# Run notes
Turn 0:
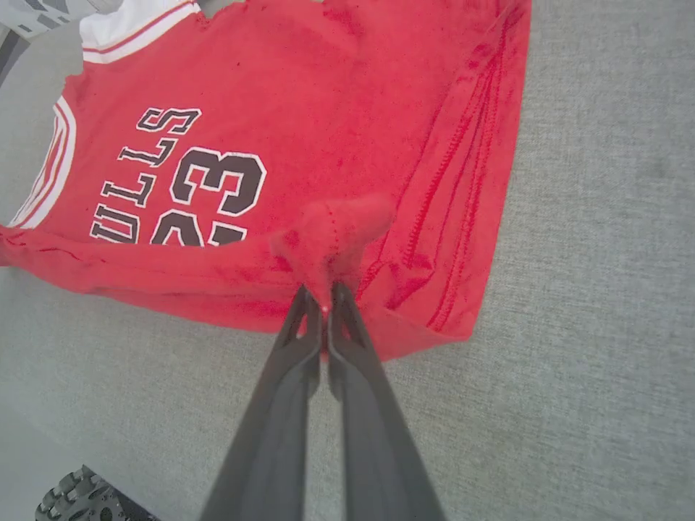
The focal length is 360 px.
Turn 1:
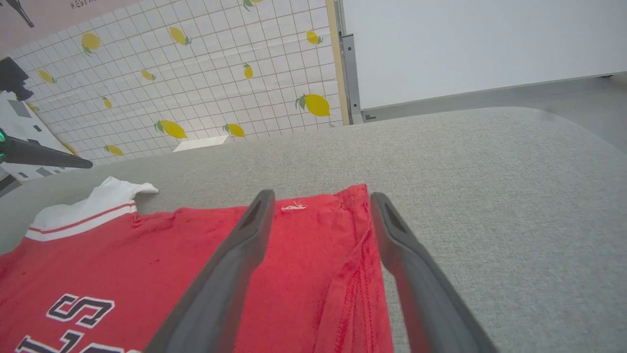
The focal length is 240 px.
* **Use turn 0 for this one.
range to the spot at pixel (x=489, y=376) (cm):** 16.5
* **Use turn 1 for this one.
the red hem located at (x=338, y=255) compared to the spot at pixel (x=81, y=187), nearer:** red hem located at (x=338, y=255)
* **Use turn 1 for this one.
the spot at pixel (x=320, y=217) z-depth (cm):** 22.8
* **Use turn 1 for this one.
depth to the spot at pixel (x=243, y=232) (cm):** 8.3
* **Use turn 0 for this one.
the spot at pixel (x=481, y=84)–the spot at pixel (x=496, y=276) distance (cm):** 10.4
